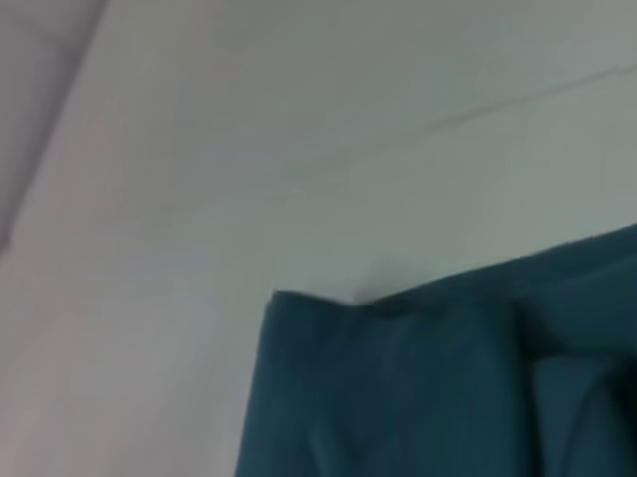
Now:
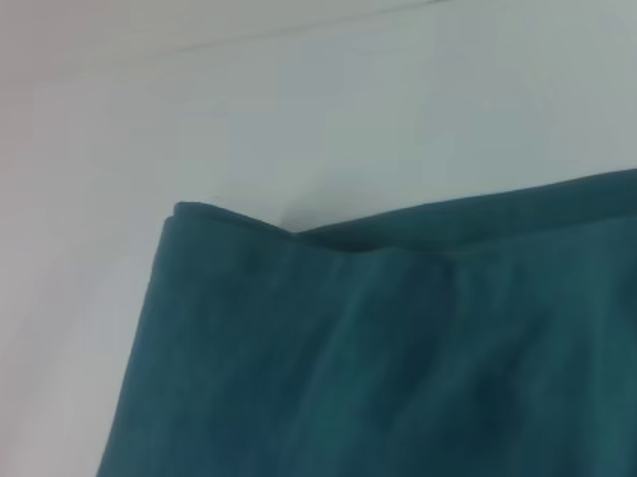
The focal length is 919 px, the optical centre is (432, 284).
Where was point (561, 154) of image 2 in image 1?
[536, 235]
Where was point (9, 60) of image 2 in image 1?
[161, 197]
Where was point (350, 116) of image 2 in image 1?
[396, 219]
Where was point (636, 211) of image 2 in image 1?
[583, 273]
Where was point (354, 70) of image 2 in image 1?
[398, 184]
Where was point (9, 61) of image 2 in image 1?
[161, 199]
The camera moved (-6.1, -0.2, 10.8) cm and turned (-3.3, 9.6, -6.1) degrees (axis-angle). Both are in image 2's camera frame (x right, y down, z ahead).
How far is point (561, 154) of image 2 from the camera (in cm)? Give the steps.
In image 1: (536, 235)
Lens distortion: small
Without the rotation = (536, 235) rotated by (3.3, -9.6, 6.1) degrees = (389, 185)
Disparity in x = 389 − 561 = -172 px
Pixels from centre = 389 − 432 = -43 px
Depth = (focal length × move right − pixels from centre × move ahead) / disparity = (919 × (-6.1) − (-43) × 10.8) / (-172) = (-5605.9 − (-464.4)) / (-172) = -5141.5 / (-172) = 29.9 cm
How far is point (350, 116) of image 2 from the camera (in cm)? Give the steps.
In image 1: (396, 219)
Lens distortion: small
Without the rotation = (396, 219) rotated by (3.3, -9.6, 6.1) degrees = (249, 152)
Disparity in x = 249 − 350 = -101 px
Pixels from centre = 249 − 432 = -183 px
Depth = (focal length × move right − pixels from centre × move ahead) / disparity = (919 × (-6.1) − (-183) × 10.8) / (-101) = (-5605.9 − (-1976.4)) / (-101) = -3629.5 / (-101) = 35.9 cm
